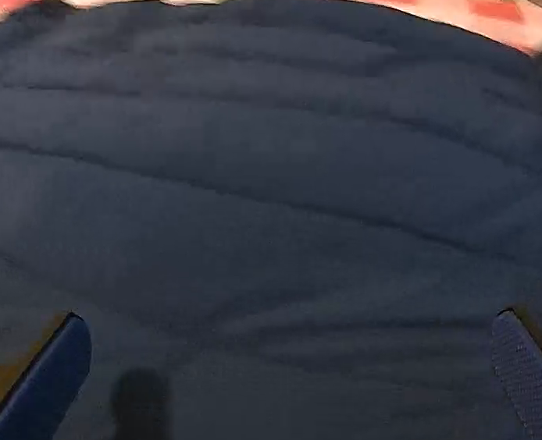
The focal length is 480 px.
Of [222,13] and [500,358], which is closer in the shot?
[500,358]

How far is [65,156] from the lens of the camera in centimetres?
19.8

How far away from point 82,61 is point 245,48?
9.9 centimetres

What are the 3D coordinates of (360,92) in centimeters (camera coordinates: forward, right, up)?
(21.1, 4.1, 5.8)

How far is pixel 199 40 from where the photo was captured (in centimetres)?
25.3

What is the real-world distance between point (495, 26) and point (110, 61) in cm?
36.0

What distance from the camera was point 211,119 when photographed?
19.9 cm

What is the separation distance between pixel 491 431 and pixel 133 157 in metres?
0.17

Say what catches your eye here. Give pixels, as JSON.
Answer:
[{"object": "navy quilted jacket", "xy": [213, 173]}]

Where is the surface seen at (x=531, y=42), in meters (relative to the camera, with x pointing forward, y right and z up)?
(0.380, 0.244, 0.163)

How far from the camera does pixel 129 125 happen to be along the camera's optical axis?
0.20 m

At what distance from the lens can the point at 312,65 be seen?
22.8cm

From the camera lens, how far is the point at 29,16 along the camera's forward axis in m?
0.35

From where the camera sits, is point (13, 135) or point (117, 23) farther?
point (117, 23)

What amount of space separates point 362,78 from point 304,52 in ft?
0.12

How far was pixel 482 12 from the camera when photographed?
427 millimetres

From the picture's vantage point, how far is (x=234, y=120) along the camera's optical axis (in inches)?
7.79
